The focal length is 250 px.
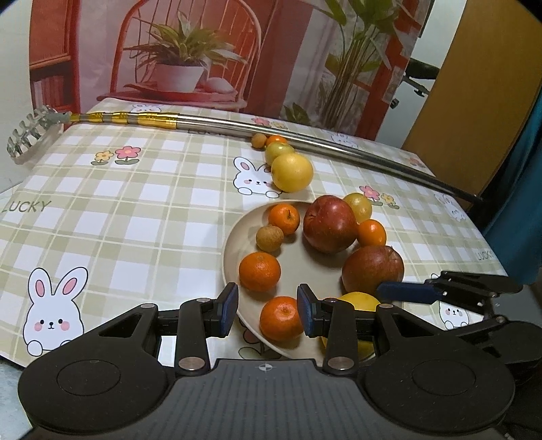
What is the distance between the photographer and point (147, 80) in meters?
0.587

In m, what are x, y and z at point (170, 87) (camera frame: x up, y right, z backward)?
(0.412, -0.284, -0.622)

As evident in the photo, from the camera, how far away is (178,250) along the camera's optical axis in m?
0.245

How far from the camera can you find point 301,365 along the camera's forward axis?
0.198ft

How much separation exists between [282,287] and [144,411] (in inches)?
8.15

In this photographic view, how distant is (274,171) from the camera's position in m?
0.336

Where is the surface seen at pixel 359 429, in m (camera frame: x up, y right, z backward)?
(-0.041, 0.019, -0.036)

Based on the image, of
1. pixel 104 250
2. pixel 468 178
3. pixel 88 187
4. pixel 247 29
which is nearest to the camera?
pixel 104 250

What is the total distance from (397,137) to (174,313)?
4.419 ft

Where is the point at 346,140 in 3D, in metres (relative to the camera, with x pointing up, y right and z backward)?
(0.218, 0.200, -0.582)

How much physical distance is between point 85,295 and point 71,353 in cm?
16.9

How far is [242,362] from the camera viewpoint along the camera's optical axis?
61 millimetres

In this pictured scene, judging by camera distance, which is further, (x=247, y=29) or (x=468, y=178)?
(x=468, y=178)

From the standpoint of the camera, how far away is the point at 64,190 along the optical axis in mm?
254

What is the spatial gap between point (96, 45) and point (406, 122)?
1.338 m

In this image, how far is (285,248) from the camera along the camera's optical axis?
27.7 cm

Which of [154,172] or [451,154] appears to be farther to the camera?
[451,154]

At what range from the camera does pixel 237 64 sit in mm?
617

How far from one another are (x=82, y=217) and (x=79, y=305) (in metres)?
0.113

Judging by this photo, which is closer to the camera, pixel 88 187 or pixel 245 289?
pixel 245 289

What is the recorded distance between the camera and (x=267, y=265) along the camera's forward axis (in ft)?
0.712

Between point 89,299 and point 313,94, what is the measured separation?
0.797m

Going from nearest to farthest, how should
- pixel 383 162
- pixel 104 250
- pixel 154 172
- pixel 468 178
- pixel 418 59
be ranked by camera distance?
pixel 104 250, pixel 154 172, pixel 383 162, pixel 468 178, pixel 418 59
